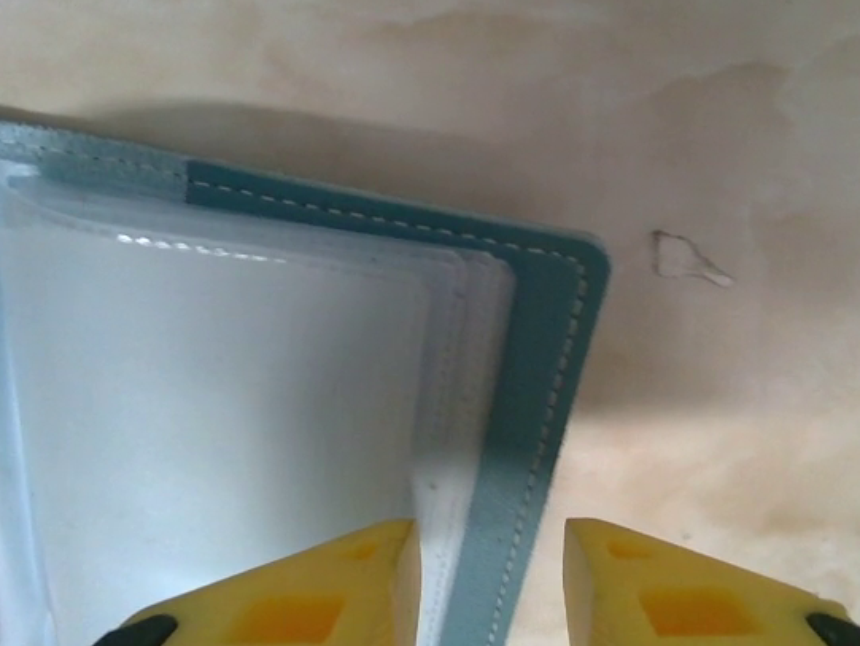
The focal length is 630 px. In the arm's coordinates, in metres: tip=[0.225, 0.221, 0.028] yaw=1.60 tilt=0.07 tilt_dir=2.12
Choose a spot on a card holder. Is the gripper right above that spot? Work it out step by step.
Card holder: at (244, 368)
Going straight down, the gripper lands at: (487, 480)
Offset right in the picture ≈ -0.036 m
Offset up in the picture ≈ 0.024 m
Picture right, in the arm's axes = (cos(yaw), sin(yaw)) = (cos(1.60), sin(1.60)) = (-0.029, 1.000)
Picture up, in the arm's axes = (-sin(yaw), cos(yaw)) = (-1.000, -0.029)
Move = offset right × picture right + offset up × picture up = -0.036 × (-0.029, 1.000) + 0.024 × (-1.000, -0.029) = (-0.023, -0.037) m
Goal = tip + move = (0.225, 0.221) + (-0.023, -0.037) = (0.202, 0.184) m
Distance to move = √((-0.023)² + (-0.037)²) = 0.044 m
Lined up (within 0.02 m)? 0.044 ≥ 0.02, so no
